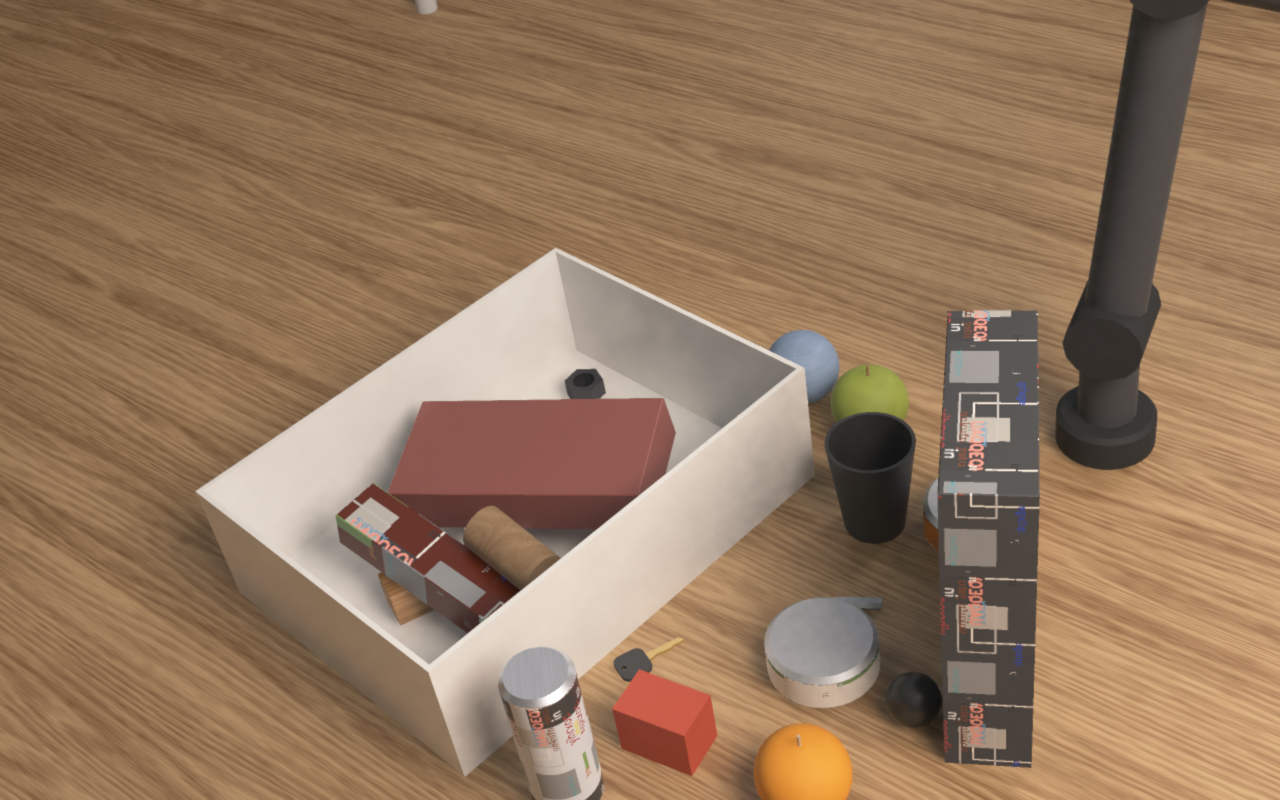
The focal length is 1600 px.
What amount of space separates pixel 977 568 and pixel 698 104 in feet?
3.266

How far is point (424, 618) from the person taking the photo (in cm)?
130.2

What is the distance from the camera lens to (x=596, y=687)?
1.225 metres

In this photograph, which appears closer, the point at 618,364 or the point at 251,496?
the point at 251,496

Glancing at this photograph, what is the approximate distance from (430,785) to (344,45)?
1227mm

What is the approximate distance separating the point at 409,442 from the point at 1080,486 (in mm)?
561

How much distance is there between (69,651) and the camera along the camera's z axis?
1334 millimetres

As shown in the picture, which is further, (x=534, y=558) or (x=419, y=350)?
(x=419, y=350)

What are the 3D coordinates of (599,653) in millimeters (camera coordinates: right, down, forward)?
(-31, 197, 1241)

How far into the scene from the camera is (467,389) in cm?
145.5

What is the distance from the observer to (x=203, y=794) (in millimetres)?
1200

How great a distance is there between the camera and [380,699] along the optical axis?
122.7cm

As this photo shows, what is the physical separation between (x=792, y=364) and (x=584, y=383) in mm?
265

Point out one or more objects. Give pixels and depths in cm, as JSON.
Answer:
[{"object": "ball", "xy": [913, 699], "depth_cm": 113.1}, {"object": "box", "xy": [533, 459], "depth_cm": 130.4}]

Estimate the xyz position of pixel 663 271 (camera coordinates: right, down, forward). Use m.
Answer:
(0.024, -0.131, 1.627)

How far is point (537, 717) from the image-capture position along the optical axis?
3.470 ft

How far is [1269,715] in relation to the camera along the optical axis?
1121 mm
